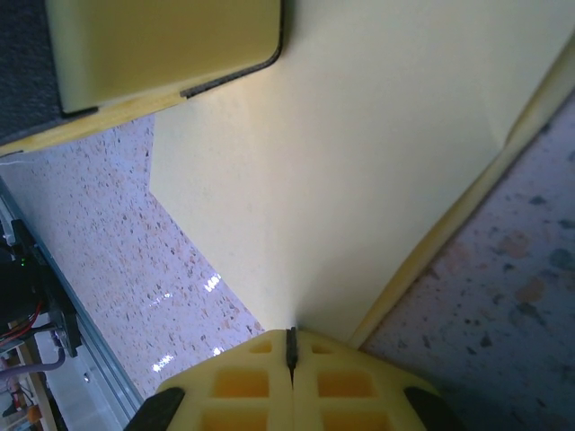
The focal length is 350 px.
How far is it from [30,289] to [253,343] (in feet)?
1.265

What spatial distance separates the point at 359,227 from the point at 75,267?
278 mm

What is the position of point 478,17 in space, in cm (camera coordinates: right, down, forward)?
(2.6, -2.7, 4.7)

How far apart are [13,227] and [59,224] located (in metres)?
0.217

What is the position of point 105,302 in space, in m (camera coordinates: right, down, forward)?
(-0.124, 0.056, 0.236)

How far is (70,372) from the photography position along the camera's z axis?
42.3cm

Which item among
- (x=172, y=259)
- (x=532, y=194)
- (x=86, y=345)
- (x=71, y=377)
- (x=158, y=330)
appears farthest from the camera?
(x=71, y=377)

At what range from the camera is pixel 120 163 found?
15.3 centimetres

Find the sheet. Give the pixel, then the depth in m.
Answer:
[359,180], 0.067 m

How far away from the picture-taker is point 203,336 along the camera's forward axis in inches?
5.39

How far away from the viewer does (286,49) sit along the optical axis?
2.83 inches

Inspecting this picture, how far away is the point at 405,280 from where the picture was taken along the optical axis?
66 mm

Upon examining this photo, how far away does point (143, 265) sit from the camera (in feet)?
0.541

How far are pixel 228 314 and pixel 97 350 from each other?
24.7 cm

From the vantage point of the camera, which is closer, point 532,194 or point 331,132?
point 532,194

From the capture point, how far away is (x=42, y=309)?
14.82 inches

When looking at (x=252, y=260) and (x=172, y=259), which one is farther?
(x=172, y=259)

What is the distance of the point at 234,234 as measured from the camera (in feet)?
0.338
